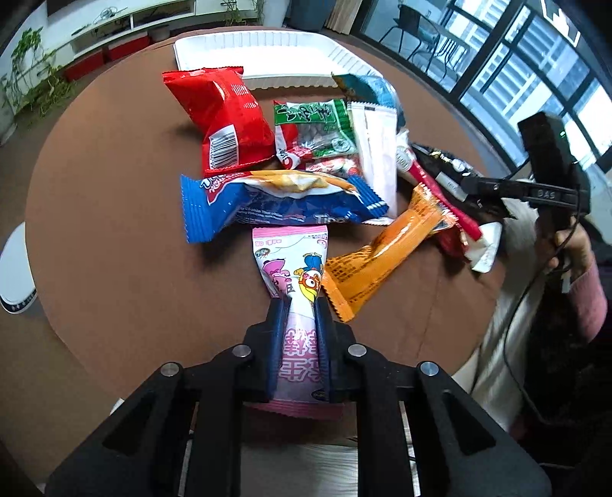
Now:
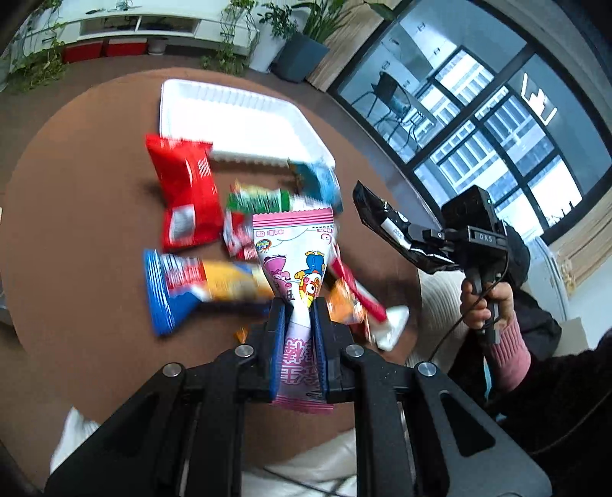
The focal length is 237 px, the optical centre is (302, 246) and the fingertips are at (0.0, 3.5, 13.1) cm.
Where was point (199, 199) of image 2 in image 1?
[238, 116]
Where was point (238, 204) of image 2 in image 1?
[287, 115]
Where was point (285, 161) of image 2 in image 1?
[330, 77]
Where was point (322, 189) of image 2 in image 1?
[378, 97]
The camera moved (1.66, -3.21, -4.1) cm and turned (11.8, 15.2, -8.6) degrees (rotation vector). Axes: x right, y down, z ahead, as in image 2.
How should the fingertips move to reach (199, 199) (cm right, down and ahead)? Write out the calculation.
Same point in image 1: (238, 116)
Lens distortion: too large to triangulate
Depth by eye ≈ 19.6 cm
Right of the camera ≈ -9.2 cm
Down from the camera ≈ -4.2 cm
From the fingertips = (right, down, depth) - fingertips = (-9.2, -4.2, 19.6) - (0.0, 3.5, 13.1) = (-9.2, -7.7, 6.5) cm
Between the fingers? no
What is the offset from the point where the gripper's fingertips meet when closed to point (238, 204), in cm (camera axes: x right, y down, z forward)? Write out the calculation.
Same point in image 1: (287, 115)
Lens distortion: too large to triangulate
Depth by eye ≈ 23.4 cm
Right of the camera ≈ -6.5 cm
Down from the camera ≈ -4.3 cm
From the fingertips = (right, down, depth) - fingertips = (-6.5, -4.3, 23.4) - (0.0, 3.5, 13.1) = (-6.5, -7.8, 10.3) cm
Between the fingers? no
